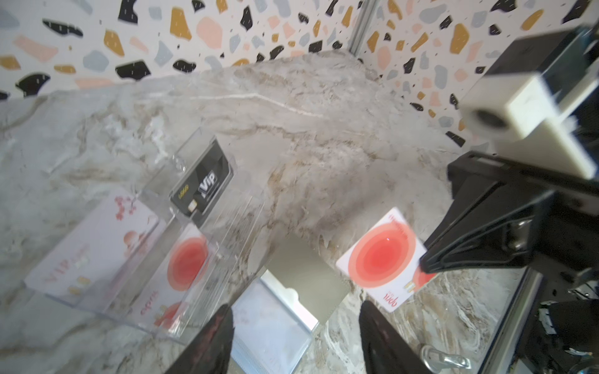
Suppose the white-pinkish card at pixel (379, 262) stays put and the black card at pixel (206, 179) gets nudged away from it. Seen from the camera, does the black card at pixel (206, 179) slide left or right?
left
If the camera fired its flash, would the white-pinkish card at pixel (379, 262) catch more of that light than the black card at pixel (206, 179)?
yes
If the arm reached for the image centre instead of the black card at pixel (206, 179), which way would it be off from the black card at pixel (206, 179), right or left?
right
Were both items moved onto the same ray from the camera without changing their distances, which would be the occluder, the white-pinkish card at pixel (379, 262) or the black card at pixel (206, 179)?
the white-pinkish card
